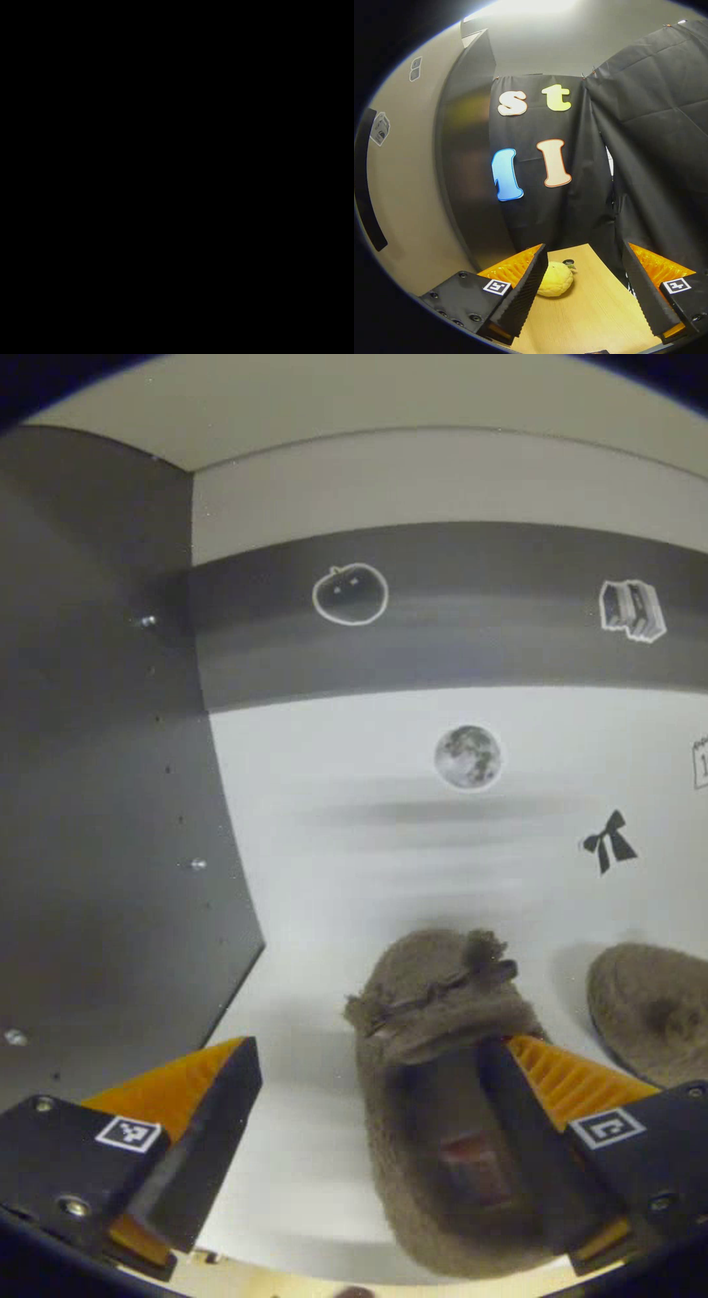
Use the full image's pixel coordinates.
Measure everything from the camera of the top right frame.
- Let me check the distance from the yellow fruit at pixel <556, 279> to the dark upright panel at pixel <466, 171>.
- around 18.3 inches
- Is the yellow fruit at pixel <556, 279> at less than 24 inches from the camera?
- yes
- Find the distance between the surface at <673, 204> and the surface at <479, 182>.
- around 28.1 inches
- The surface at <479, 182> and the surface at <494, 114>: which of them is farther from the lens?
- the surface at <494, 114>
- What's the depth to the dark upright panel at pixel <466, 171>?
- around 14.6 inches
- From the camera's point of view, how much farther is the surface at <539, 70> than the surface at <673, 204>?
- around 22.4 inches
